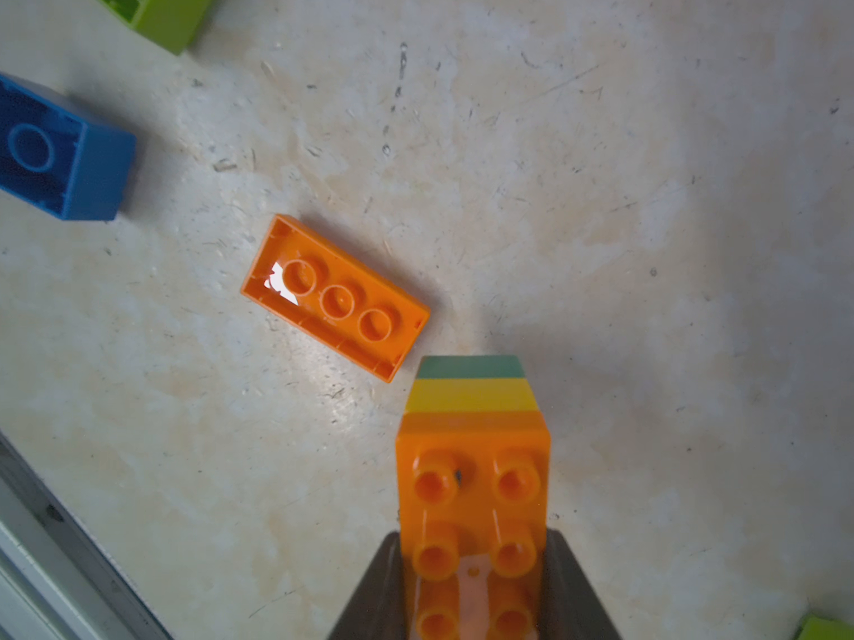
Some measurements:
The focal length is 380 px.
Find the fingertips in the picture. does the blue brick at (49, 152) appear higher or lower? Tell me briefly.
In the picture, the blue brick at (49, 152) appears higher than the fingertips.
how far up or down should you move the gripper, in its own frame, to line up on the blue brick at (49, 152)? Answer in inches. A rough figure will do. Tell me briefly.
It's 3 inches up.
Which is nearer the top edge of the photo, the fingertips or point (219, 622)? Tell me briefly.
The fingertips are closer to the top edge than point (219, 622).
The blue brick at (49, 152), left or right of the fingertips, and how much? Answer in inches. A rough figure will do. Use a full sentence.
The arm's lateral step to align the jaws with the blue brick at (49, 152) is 5 inches to the left.
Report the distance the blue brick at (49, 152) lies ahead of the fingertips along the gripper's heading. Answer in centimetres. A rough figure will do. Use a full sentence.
The approach-axis offset between the TCP and the blue brick at (49, 152) is 7 centimetres.
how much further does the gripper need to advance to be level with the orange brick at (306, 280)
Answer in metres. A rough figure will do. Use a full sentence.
The fingertips would draw level with the orange brick at (306, 280) after a forward move of 0.07 metres.
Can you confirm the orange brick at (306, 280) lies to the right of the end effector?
no
